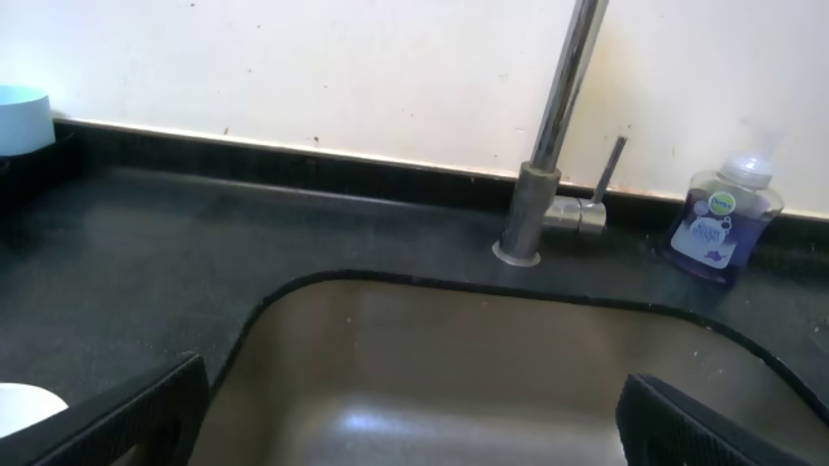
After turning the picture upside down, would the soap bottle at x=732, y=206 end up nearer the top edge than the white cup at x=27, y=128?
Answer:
yes
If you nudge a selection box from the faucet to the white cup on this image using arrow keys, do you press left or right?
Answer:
left
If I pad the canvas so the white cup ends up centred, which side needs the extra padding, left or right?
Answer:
left
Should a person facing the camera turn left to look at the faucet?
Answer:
yes
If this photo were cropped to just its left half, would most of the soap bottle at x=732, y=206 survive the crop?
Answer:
no
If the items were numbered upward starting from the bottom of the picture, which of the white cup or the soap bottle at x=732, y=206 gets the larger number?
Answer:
the white cup
